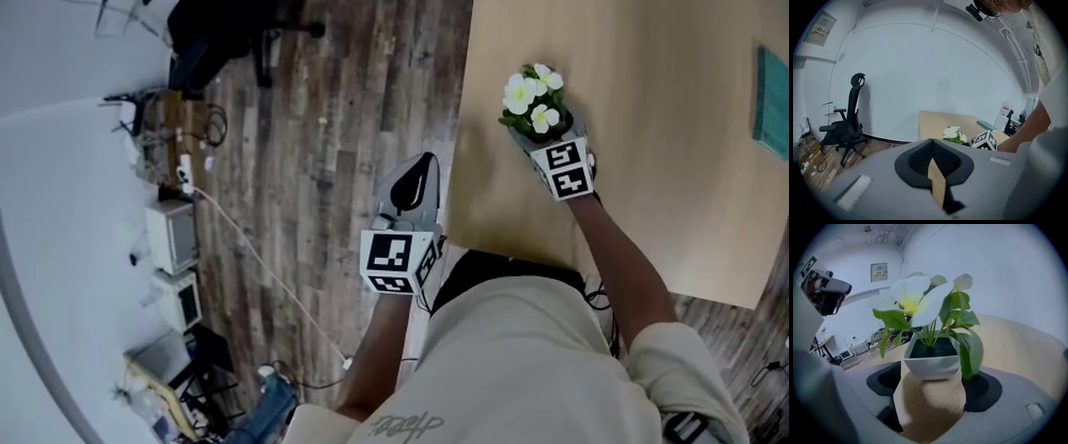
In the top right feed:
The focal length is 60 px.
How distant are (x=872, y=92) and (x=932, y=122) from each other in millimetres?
947

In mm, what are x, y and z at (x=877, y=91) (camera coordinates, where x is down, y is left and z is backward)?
(-252, 750, -755)

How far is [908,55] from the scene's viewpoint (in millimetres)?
698

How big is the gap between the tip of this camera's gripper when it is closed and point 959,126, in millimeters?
571

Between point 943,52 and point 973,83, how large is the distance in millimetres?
699

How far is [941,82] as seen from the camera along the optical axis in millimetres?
878

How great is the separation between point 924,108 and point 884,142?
100.7 cm

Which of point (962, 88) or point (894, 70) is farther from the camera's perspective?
point (962, 88)

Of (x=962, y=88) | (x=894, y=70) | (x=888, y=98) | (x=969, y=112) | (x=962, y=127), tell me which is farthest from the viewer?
(x=969, y=112)

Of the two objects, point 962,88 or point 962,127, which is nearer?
point 962,127

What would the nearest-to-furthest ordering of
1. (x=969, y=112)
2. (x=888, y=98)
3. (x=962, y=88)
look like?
(x=888, y=98)
(x=962, y=88)
(x=969, y=112)

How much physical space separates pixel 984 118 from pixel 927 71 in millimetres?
1571

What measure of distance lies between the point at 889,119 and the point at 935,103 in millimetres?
761

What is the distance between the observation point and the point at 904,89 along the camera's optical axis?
0.824 meters

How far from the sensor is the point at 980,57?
837mm

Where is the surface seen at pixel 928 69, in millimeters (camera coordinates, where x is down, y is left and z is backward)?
(-536, 35, -797)

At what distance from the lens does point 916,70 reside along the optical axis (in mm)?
779

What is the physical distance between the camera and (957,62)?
32.24 inches

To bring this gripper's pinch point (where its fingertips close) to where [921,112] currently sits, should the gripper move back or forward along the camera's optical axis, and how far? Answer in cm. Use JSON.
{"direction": "forward", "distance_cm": 71.6}

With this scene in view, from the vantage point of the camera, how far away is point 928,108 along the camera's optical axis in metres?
0.954

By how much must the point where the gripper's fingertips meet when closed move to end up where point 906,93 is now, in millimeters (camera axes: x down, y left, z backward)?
(-267, 337, -734)

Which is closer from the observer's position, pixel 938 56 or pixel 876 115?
pixel 938 56

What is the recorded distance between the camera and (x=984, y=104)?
113.9 centimetres

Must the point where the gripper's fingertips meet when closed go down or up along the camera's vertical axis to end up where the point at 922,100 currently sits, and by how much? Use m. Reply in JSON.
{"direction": "up", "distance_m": 0.171}

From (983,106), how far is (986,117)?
0.374 m

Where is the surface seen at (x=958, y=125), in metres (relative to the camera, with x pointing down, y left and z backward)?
(0.168, -0.281, -0.613)

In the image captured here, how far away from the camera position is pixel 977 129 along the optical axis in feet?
1.924
